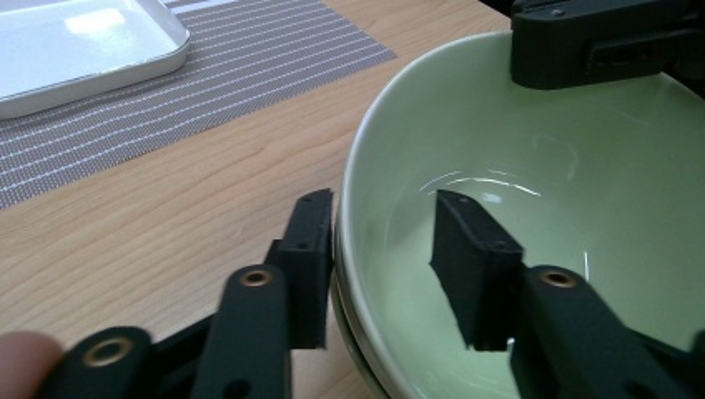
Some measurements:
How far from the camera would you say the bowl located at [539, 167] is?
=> 6 in
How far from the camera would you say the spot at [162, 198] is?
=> 8 in
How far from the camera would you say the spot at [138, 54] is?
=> 11 in
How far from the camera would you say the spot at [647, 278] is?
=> 6 in
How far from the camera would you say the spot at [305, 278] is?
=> 3 in
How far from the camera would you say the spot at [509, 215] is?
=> 7 in
